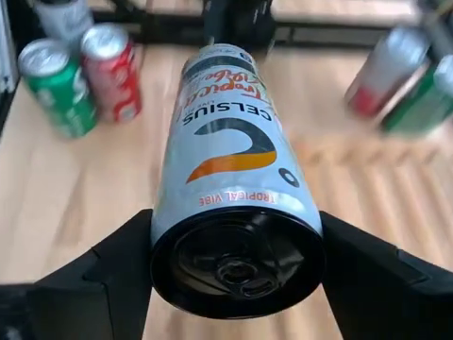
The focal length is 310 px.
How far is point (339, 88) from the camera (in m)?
0.534
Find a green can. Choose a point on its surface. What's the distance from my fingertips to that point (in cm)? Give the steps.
Where the fingertips would meet: pixel (241, 221), depth ≈ 10.9 cm
Green can: pixel (52, 72), depth ≈ 34.5 cm
Ahead = object depth - fingertip depth = 34.5 - 10.9 = 23.6 cm
Right of the fingertips ≈ -19.2 cm
Down from the fingertips ≈ -12.9 cm
Distance = sqrt(ahead^2 + right^2 + down^2) = sqrt(23.6^2 + (-19.2)^2 + (-12.9)^2) = 33.0 cm
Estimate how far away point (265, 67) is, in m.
0.544
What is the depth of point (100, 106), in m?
0.432
